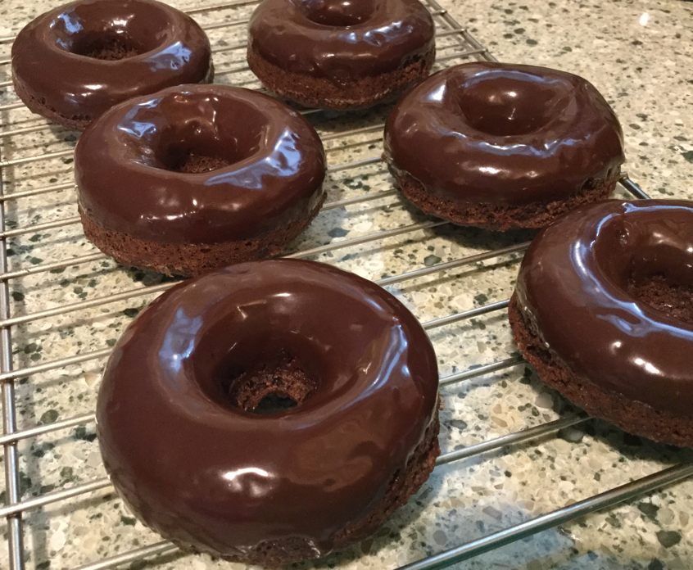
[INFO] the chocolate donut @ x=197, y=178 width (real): 7.8 cm
